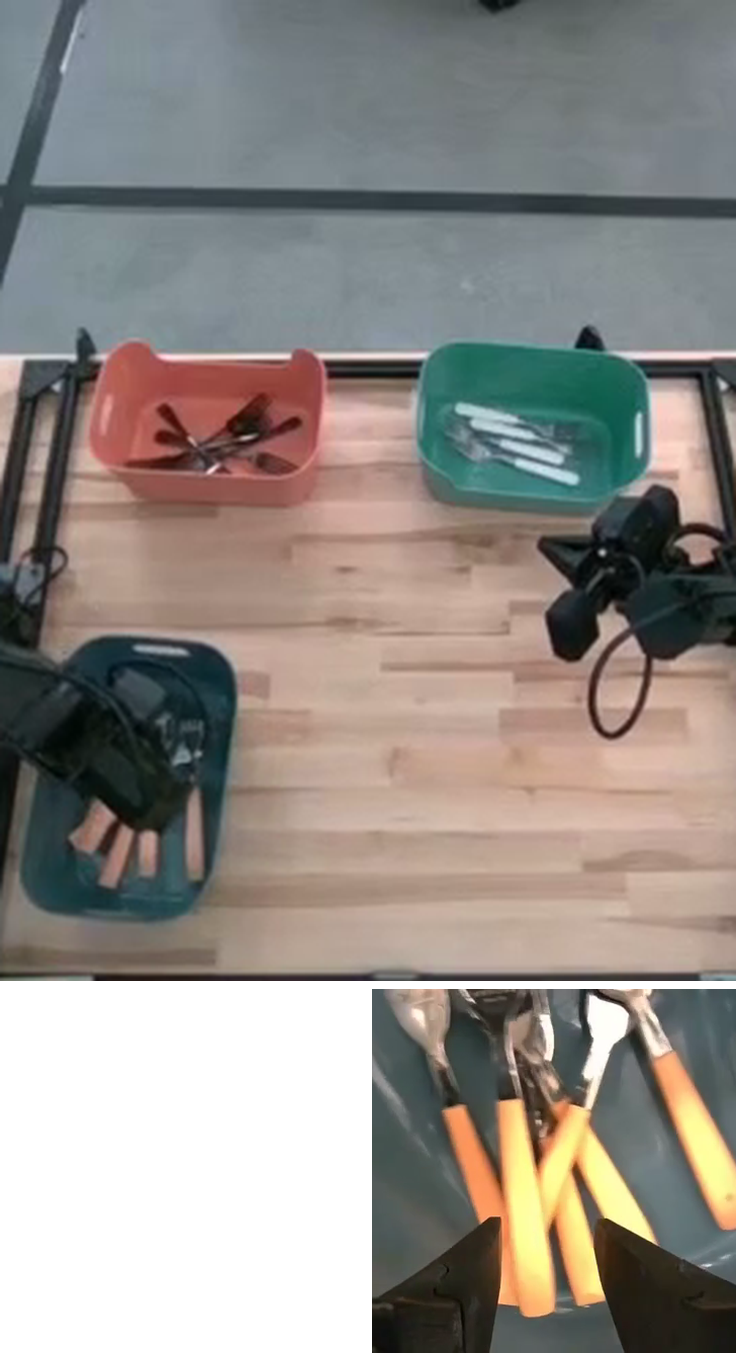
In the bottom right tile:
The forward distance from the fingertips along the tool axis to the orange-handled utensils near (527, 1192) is 1.3 in.
